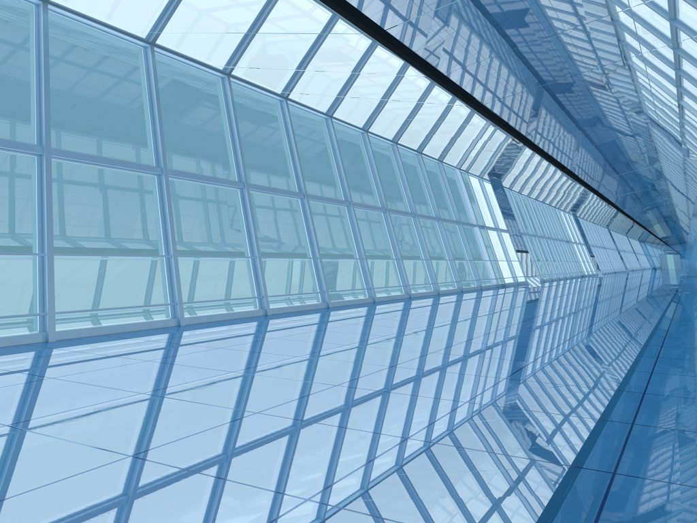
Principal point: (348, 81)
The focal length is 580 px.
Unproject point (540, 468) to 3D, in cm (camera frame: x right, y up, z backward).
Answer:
(88, -177, -263)

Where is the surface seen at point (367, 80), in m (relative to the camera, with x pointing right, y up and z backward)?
(0.32, 0.03, -9.73)

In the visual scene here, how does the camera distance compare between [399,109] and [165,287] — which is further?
[165,287]

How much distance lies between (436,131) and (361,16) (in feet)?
25.6

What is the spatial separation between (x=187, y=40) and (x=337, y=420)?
6.89 meters

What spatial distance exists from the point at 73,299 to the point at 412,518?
57.1 meters

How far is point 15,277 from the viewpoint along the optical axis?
5238cm

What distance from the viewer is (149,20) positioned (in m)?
8.40

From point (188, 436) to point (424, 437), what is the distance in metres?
1.26

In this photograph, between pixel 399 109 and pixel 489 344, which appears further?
pixel 399 109

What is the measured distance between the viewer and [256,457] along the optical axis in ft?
8.99

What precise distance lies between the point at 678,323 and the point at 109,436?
8.96 metres

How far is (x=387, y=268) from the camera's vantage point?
115ft

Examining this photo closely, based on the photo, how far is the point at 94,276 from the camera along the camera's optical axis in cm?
5071

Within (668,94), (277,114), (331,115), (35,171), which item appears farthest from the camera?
(35,171)

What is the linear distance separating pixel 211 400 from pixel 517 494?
224cm

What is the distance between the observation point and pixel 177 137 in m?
52.0

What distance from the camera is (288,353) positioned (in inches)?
228

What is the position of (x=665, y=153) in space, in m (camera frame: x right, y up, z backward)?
(9.58, -2.17, -17.42)

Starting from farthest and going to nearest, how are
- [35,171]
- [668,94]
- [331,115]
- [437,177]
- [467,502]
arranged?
[35,171]
[437,177]
[331,115]
[668,94]
[467,502]

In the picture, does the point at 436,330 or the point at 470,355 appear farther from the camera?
the point at 436,330

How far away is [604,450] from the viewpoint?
2898mm

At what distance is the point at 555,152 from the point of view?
14773mm
